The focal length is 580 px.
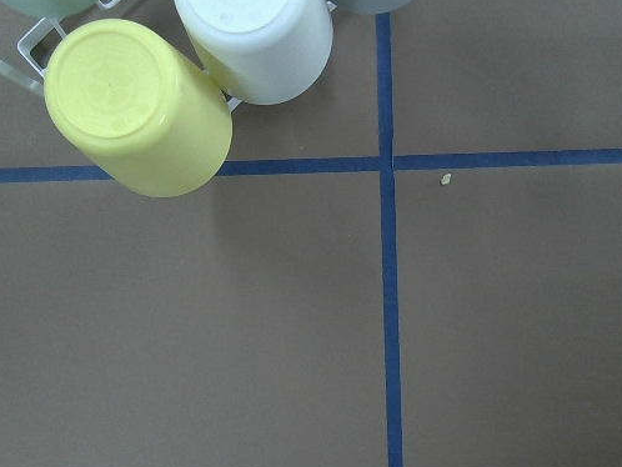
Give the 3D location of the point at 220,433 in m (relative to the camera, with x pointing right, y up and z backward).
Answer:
(-0.060, -0.134, -0.384)

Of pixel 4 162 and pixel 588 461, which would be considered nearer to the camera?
pixel 588 461

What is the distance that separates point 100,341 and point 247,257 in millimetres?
114

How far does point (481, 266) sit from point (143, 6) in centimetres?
28.7

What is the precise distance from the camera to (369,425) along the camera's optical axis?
38.0cm

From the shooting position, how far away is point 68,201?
0.40 m

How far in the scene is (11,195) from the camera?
0.40m

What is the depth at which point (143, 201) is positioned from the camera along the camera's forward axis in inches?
15.53

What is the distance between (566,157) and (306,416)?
0.797 ft

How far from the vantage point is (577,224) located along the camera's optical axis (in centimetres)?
38.2

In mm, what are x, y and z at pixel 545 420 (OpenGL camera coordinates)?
(154, -123, -376)

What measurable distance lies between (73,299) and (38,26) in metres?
0.18

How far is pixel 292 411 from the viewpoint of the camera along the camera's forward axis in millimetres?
383

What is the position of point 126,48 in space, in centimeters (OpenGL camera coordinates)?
(-7.4, 7.5, -23.8)

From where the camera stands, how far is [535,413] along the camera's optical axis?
1.234ft

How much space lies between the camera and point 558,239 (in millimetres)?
382

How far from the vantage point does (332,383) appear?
0.38 m

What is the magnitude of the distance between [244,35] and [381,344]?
222 millimetres

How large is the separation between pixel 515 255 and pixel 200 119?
0.23 m
